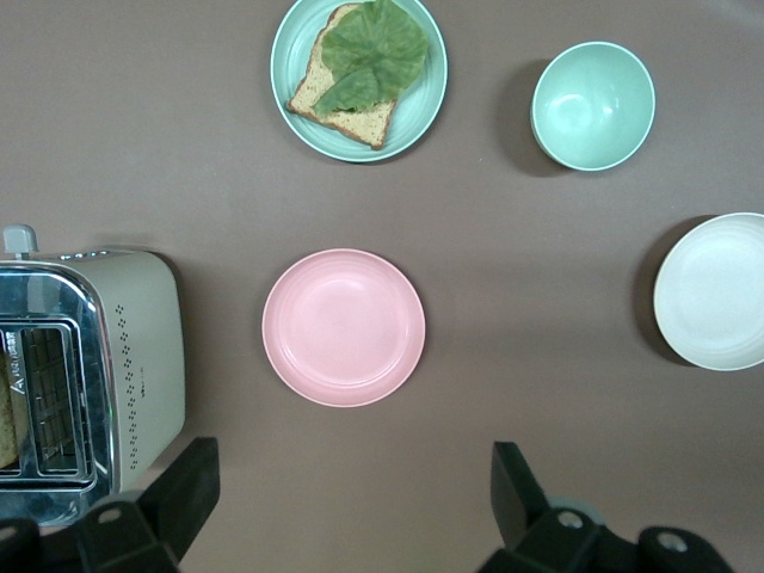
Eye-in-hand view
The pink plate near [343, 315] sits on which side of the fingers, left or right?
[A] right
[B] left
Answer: B
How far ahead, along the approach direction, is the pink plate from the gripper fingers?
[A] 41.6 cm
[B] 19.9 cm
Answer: A
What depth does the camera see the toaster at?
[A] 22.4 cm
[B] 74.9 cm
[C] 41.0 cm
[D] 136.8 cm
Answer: C
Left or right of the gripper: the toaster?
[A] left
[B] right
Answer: A
